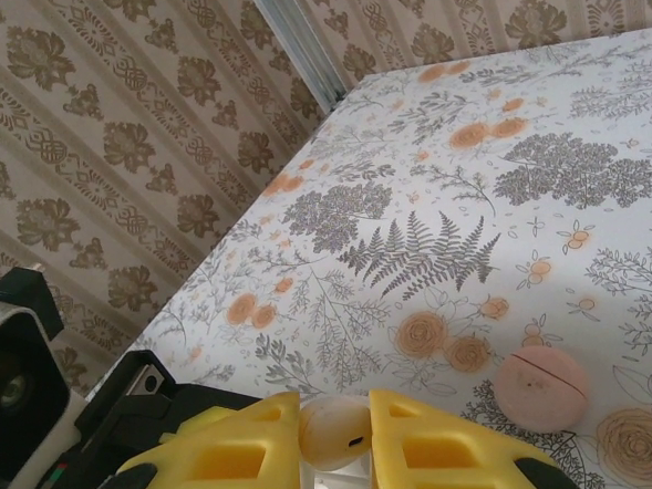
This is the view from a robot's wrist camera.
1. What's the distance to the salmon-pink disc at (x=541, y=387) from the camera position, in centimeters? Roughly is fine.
24 centimeters.
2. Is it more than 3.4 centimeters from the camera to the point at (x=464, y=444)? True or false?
True.
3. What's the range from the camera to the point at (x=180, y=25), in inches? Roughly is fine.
24 inches.
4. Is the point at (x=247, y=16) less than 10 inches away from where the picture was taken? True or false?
False.
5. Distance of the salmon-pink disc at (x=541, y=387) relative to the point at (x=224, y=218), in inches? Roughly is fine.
22 inches.
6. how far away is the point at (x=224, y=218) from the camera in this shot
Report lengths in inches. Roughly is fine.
27 inches.
